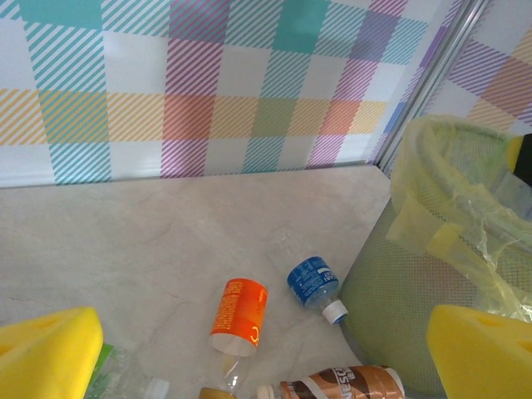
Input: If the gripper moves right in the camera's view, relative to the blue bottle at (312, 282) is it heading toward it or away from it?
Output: toward it
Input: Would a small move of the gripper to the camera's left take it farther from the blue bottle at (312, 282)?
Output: yes
